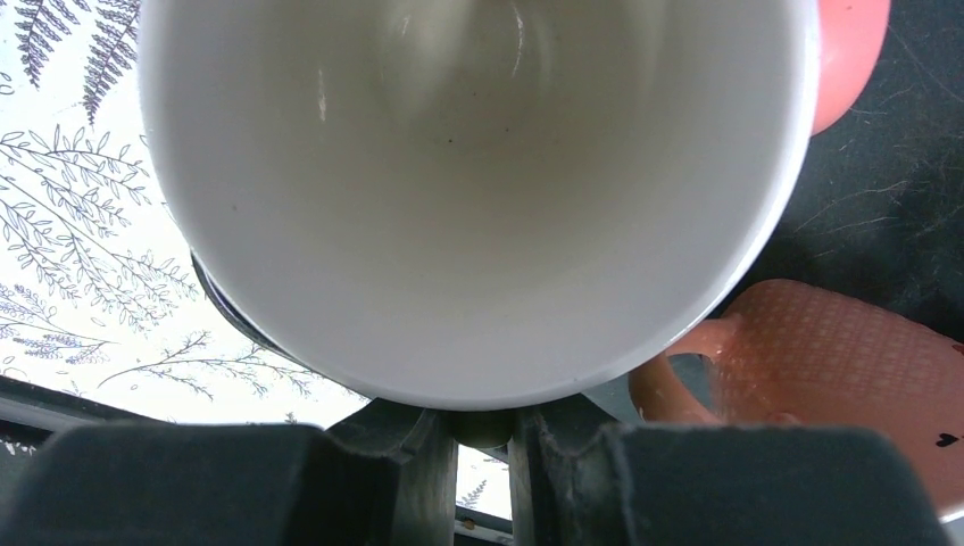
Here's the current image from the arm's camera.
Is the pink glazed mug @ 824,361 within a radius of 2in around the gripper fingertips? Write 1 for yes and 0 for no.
0
